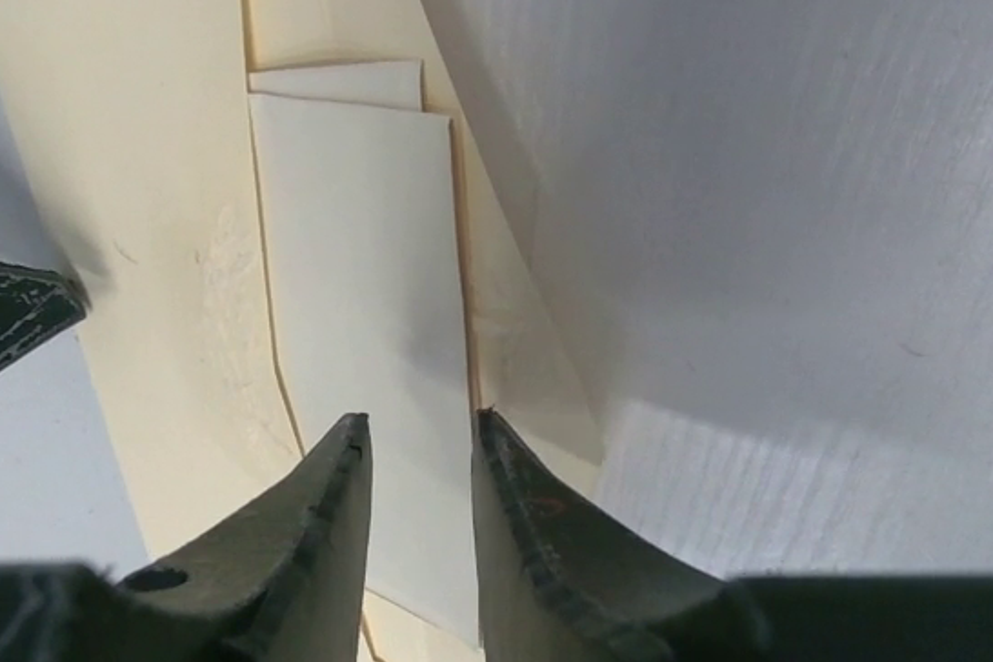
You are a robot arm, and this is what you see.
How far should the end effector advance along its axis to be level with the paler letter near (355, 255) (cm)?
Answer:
4.0 centimeters
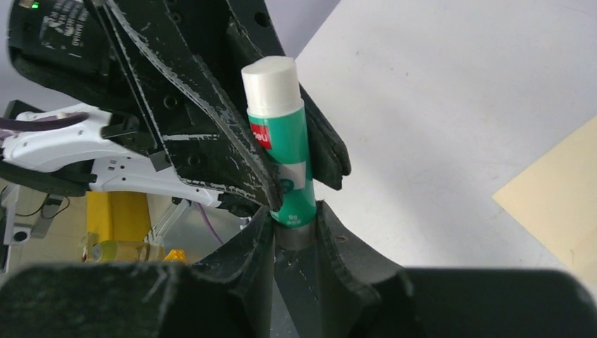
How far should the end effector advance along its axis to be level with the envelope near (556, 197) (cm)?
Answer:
11.5 centimeters
